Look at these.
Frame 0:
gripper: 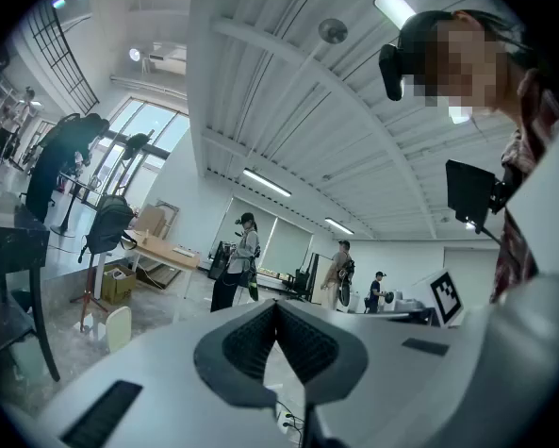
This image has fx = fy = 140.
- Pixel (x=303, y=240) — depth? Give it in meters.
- 5.40 meters.
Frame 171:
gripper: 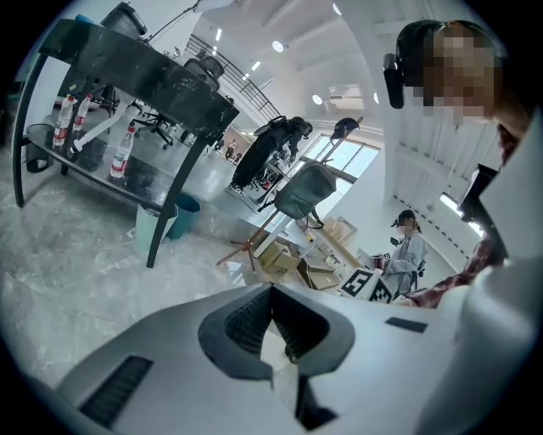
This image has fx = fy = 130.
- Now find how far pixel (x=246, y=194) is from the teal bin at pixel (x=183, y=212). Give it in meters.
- 1.67 meters.
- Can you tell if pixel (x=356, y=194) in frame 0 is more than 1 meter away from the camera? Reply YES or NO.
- YES.
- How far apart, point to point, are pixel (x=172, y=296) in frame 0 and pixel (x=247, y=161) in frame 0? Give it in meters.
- 2.88 meters.
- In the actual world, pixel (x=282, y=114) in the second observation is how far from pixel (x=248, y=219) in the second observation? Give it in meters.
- 6.77 meters.
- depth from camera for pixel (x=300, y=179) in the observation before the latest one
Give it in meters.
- 3.11 meters.
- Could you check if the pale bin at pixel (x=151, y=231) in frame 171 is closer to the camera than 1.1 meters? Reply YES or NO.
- YES.
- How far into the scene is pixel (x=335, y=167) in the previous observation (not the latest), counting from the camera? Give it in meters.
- 2.42 meters.
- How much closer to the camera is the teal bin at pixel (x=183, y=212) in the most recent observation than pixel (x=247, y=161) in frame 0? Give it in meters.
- 2.15 meters.
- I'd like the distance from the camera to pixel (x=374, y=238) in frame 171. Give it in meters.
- 2.98 meters.
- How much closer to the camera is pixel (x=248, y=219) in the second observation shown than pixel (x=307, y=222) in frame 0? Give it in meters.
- 4.23 meters.
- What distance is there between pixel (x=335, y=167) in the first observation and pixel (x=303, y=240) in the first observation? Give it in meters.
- 3.40 meters.
